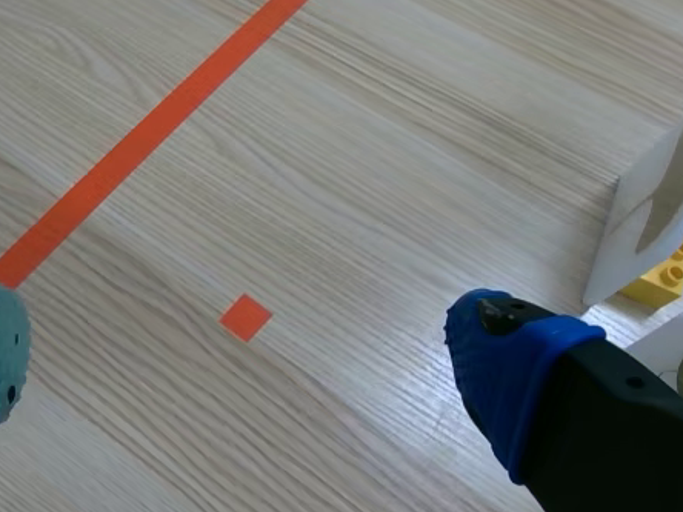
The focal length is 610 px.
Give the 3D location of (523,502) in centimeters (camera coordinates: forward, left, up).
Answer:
(27.8, -8.4, -11.4)

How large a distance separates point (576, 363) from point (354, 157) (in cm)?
27.7

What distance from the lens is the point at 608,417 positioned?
0.274 feet

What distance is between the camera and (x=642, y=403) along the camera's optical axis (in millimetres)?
78

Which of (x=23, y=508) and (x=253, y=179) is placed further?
(x=253, y=179)

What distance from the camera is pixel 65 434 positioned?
10.62 inches

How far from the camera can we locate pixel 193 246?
12.60 inches

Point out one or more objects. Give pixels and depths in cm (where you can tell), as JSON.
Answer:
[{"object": "yellow brick", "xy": [653, 283]}, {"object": "ginkgo card", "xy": [676, 174], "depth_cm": 28.7}]

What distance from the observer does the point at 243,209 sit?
33.3 centimetres

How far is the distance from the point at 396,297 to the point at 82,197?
181mm

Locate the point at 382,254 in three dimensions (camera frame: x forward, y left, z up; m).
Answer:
(0.329, -0.021, 0.000)

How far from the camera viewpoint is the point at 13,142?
33.9 cm

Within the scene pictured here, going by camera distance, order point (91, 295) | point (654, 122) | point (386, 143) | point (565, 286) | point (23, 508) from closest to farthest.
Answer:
point (23, 508), point (91, 295), point (565, 286), point (386, 143), point (654, 122)

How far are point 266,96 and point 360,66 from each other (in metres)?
0.063

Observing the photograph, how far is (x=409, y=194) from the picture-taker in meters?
0.348

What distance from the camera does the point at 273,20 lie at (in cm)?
39.8

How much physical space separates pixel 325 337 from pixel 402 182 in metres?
0.104

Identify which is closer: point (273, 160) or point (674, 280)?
point (674, 280)
